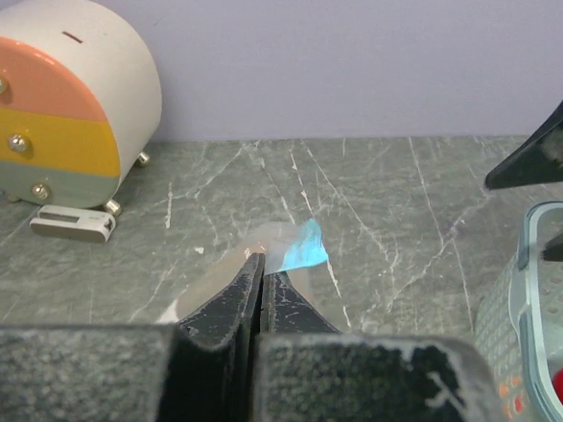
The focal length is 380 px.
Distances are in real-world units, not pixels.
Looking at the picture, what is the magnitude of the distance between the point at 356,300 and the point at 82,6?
20.68 inches

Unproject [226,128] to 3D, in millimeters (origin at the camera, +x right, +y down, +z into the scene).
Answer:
(-104, -157, 718)

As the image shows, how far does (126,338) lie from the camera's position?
3.4 centimetres

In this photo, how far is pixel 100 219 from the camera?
52.1cm

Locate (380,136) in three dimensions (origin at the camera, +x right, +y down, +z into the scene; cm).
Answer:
(21.0, -15.8, 80.1)

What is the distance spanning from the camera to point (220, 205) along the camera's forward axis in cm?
60.3

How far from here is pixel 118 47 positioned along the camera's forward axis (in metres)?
0.483

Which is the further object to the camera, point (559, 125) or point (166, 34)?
point (166, 34)

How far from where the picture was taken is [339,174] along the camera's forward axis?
694mm

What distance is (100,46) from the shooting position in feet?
1.494

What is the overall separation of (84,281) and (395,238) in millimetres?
450

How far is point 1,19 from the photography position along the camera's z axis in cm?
41.5

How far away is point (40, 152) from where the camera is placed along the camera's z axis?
1.541 ft

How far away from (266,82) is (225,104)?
0.082 meters

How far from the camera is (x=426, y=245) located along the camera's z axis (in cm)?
58.8

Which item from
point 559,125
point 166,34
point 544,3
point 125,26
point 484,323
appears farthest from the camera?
point 544,3

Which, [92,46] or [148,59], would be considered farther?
[148,59]

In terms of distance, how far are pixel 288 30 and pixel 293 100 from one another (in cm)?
12.8

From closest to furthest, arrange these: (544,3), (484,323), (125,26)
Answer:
(484,323)
(125,26)
(544,3)

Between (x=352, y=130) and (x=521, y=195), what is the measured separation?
0.345 m

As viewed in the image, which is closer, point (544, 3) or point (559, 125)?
point (559, 125)

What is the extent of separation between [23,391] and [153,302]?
1.531 ft

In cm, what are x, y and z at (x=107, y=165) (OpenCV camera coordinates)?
(-22.0, -5.8, 47.5)
